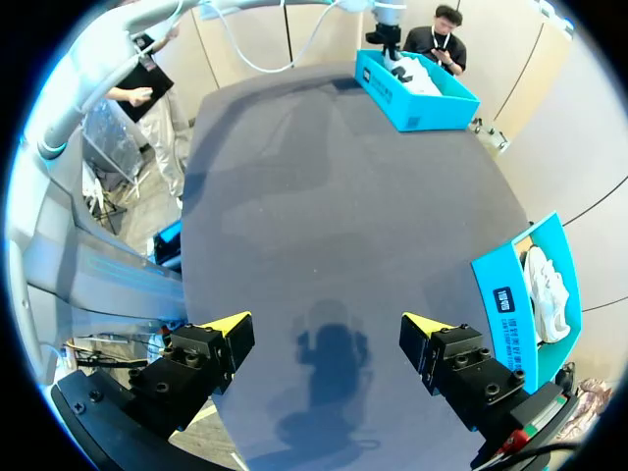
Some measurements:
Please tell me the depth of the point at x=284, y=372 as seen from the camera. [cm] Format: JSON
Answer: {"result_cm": 33.1}
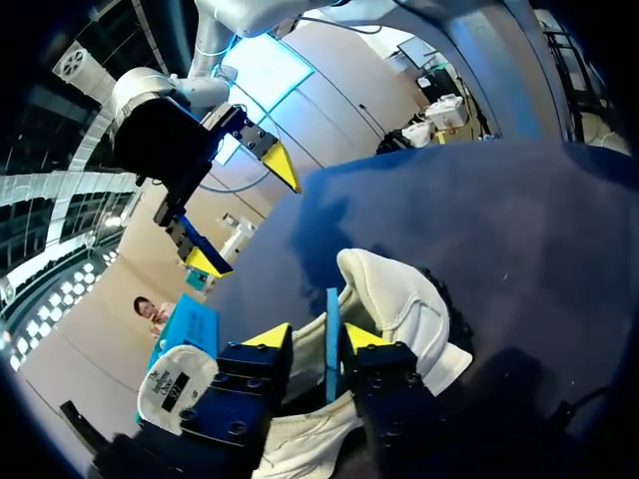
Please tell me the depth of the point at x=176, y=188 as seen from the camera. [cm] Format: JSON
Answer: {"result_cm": 16.1}
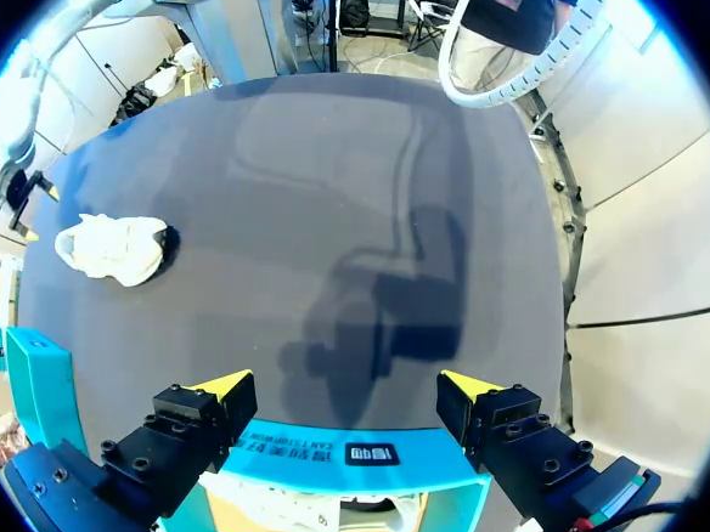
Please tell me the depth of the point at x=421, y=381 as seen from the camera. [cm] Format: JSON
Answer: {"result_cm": 30.6}
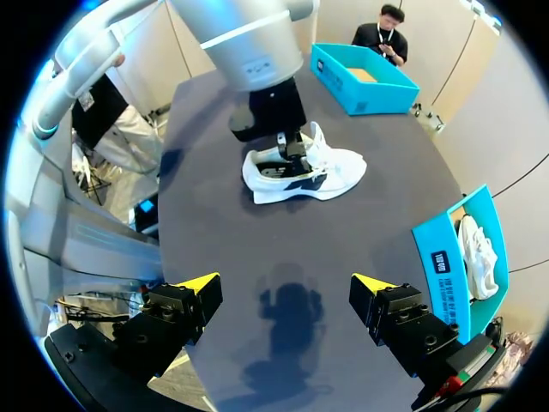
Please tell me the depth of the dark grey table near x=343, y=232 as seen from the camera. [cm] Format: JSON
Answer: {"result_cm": 39.7}
